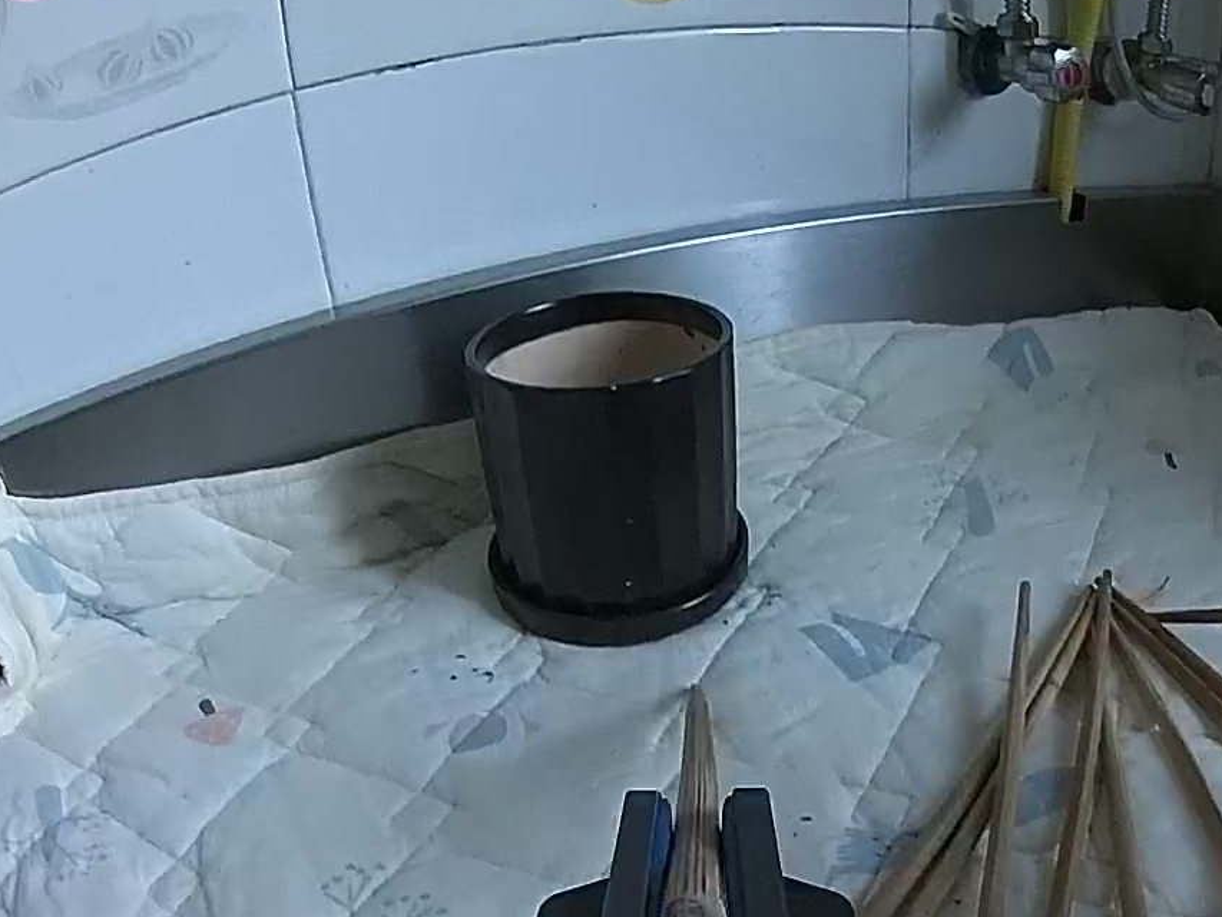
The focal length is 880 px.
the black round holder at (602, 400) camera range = 29cm
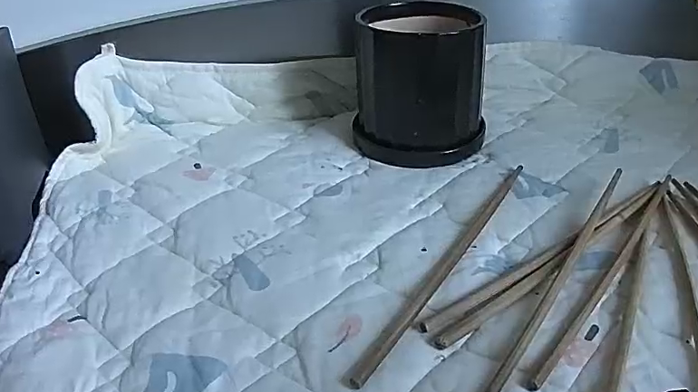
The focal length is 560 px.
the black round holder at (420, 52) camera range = 39cm
